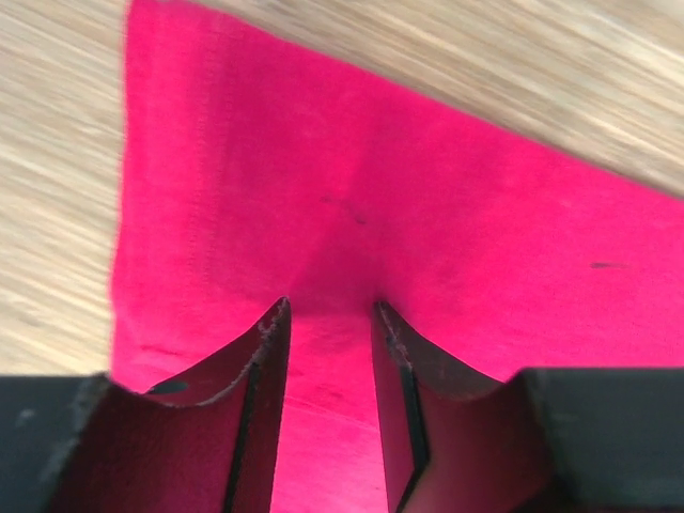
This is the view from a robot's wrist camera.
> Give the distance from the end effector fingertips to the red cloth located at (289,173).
5.0 centimetres
